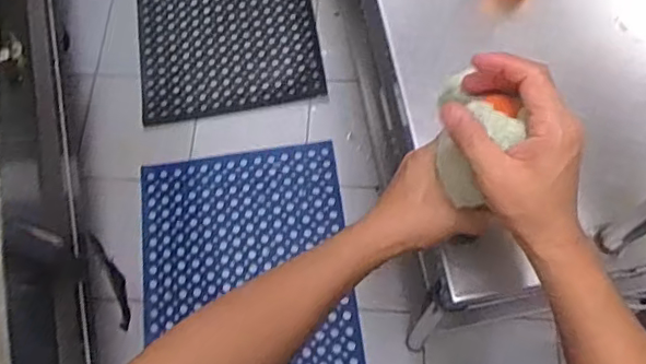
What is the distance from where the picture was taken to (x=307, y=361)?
140.5 centimetres

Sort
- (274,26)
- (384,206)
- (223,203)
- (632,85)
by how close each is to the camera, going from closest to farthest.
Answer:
(384,206) < (632,85) < (223,203) < (274,26)

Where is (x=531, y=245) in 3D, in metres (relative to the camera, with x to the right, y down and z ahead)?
(0.144, 0.043, 0.422)

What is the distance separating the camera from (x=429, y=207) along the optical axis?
52.5cm

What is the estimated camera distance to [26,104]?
3.496 ft

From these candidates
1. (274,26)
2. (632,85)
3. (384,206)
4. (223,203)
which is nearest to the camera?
(384,206)

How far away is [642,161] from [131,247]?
1174 millimetres

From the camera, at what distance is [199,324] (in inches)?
18.13

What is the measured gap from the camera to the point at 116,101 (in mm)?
1631

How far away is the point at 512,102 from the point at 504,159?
47 millimetres

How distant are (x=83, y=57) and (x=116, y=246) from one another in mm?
541

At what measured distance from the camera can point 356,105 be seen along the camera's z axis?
1602 mm

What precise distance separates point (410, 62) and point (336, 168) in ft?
2.842

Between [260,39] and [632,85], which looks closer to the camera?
[632,85]

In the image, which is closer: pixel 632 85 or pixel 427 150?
pixel 427 150

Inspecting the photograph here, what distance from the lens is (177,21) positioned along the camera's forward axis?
172.1 cm

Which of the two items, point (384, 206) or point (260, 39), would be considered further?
point (260, 39)

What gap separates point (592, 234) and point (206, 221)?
1.058 m

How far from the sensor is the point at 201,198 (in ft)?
5.062

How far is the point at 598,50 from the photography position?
69.8 cm

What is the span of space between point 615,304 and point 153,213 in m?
1.267

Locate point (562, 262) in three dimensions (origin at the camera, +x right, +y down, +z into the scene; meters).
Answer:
(0.163, 0.054, 0.417)

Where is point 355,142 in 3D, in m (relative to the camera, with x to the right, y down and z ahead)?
(0.089, -0.105, 1.608)
